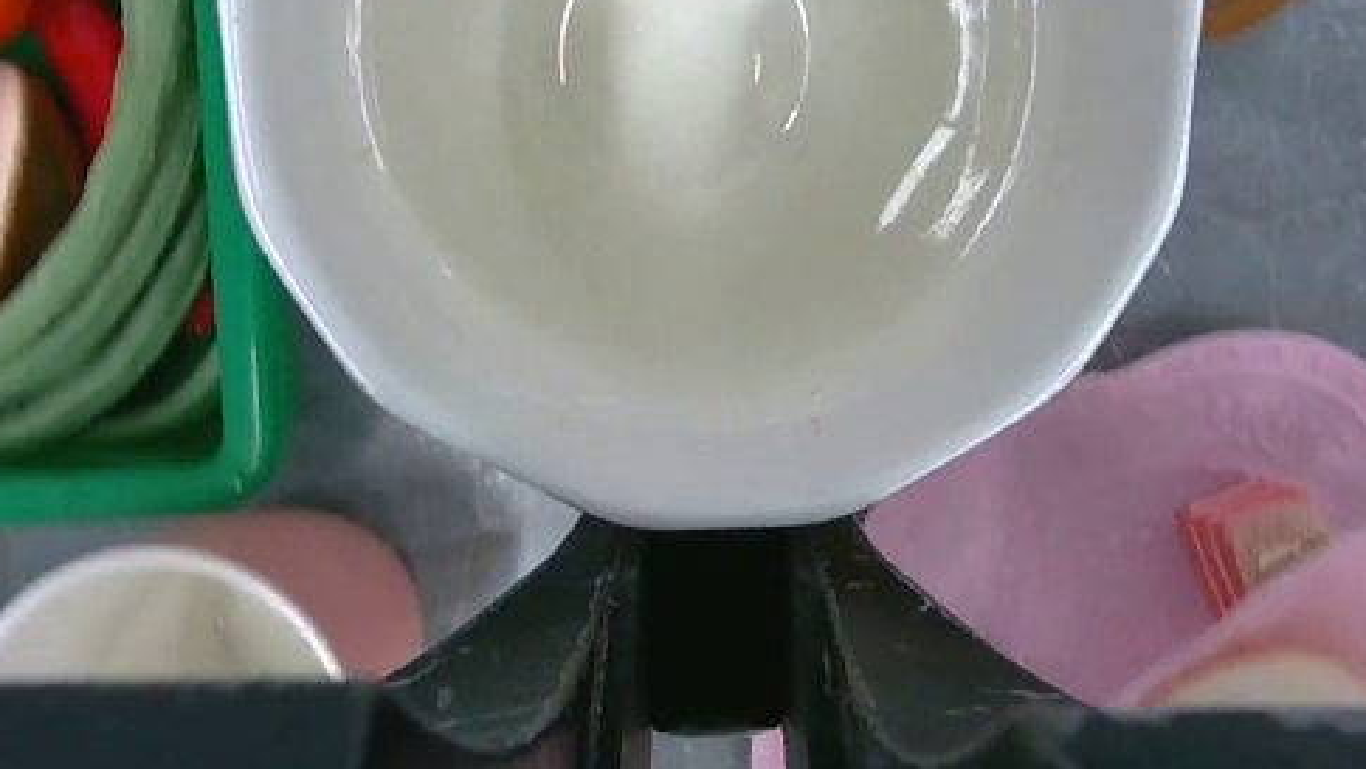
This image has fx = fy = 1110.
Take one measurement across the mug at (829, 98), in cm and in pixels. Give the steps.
Real span ≈ 8.1 cm
Edge pixels: (232, 98), (1189, 98)
Span in the image = 1189 - 232 = 957 px
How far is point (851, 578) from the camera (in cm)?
10.1
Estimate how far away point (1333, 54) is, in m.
0.339
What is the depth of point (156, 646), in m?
0.279
